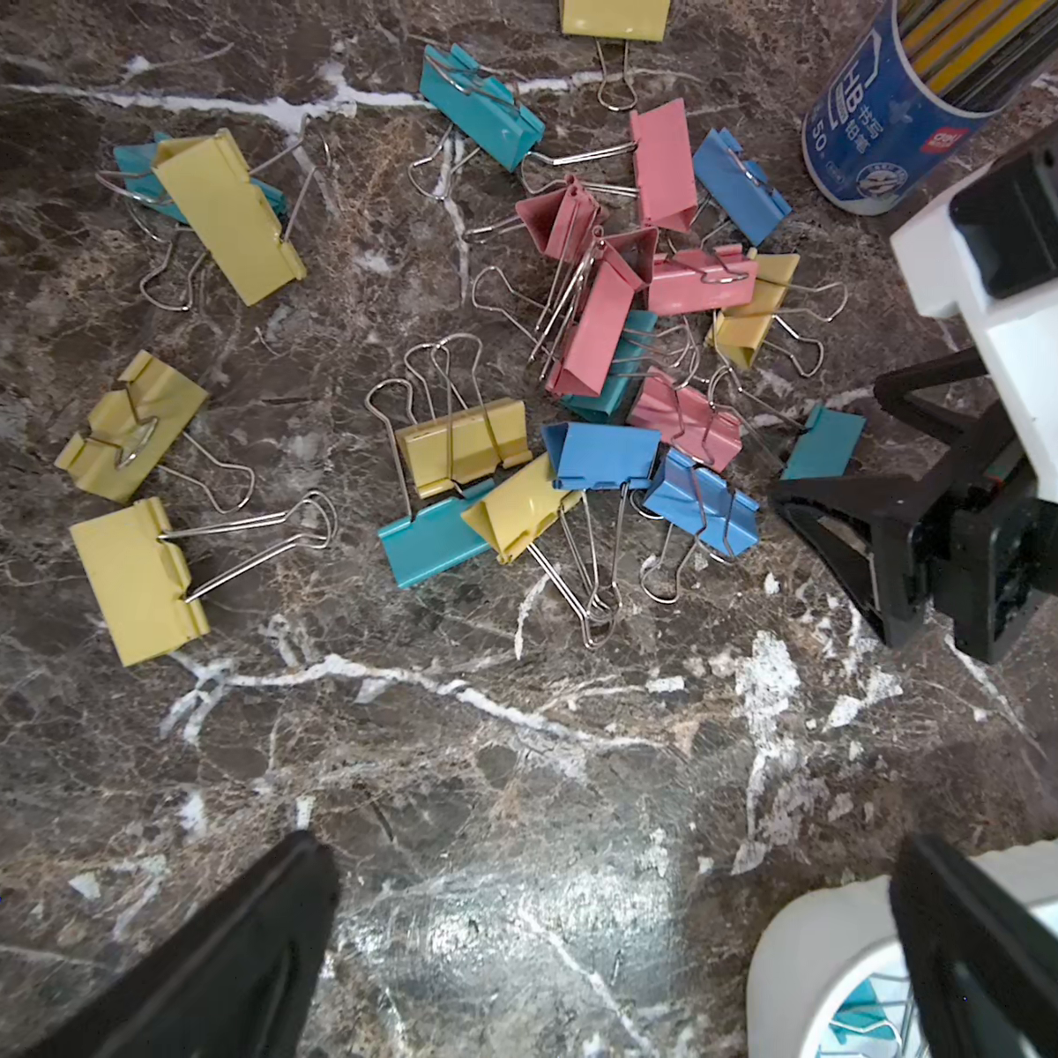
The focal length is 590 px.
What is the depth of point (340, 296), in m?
0.253
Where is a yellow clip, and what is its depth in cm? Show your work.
Pixel: (200, 167)
Opposite edges: (195, 231), (262, 192)
Size in the image = sqrt((262 - 195)^2 + (231 - 192)^2) = 78 px
Physical size: about 2.7 cm
Depth = focal length * physical size / size in the image = 590 * 2.7 / 78 = 20.4 cm
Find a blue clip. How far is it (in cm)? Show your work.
Pixel: (734, 178)
Opposite edges: (703, 142), (774, 228)
Size in the image = sqrt((774 - 703)^2 + (228 - 142)^2) = 112 px
Physical size: about 5.1 cm
Depth = focal length * physical size / size in the image = 590 * 5.1 / 112 = 26.9 cm
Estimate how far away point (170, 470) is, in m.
0.231
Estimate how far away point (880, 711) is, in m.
0.294
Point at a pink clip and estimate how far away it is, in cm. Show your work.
Pixel: (664, 170)
Opposite edges: (657, 108), (671, 230)
Size in the image = sqrt((671 - 657)^2 + (230 - 108)^2) = 123 px
Physical size: about 5.4 cm
Depth = focal length * physical size / size in the image = 590 * 5.4 / 123 = 25.9 cm
